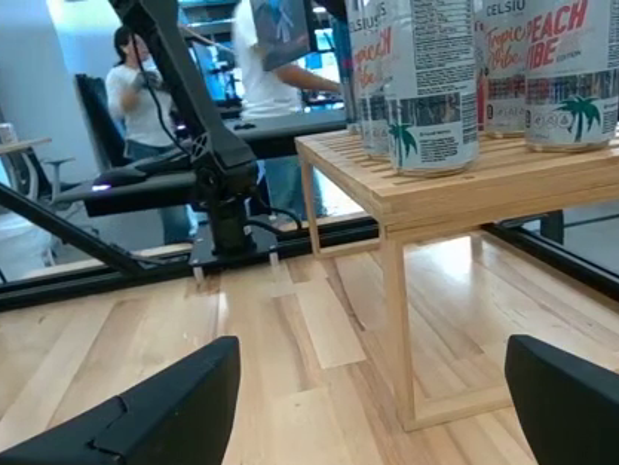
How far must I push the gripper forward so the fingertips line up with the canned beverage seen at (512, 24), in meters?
Something like 0.312m.

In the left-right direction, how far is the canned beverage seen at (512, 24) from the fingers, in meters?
About 0.128m right.

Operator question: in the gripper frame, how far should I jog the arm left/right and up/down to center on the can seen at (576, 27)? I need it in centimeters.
It's 13.5cm right and 9.1cm up.

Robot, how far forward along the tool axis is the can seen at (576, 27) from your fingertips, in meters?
I'd say 0.221m.

